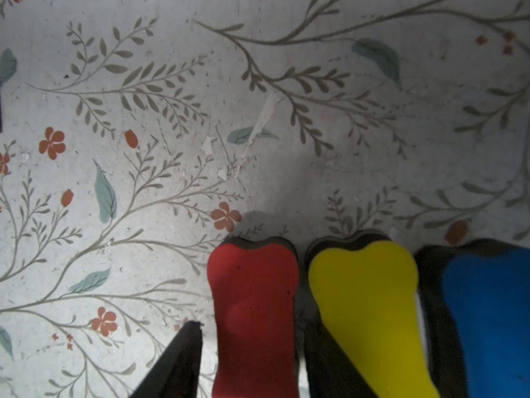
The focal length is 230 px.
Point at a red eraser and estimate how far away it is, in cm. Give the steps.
Pixel: (253, 271)
Endpoints: (216, 325), (294, 325)
Size in the image = 294 - 216 = 78 px
Actual size ~ 3.2 cm
Depth = focal length * actual size / size in the image = 230 * 3.2 / 78 = 9.4 cm
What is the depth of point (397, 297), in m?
0.089
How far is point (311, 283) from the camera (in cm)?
9.4
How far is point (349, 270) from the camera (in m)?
0.091
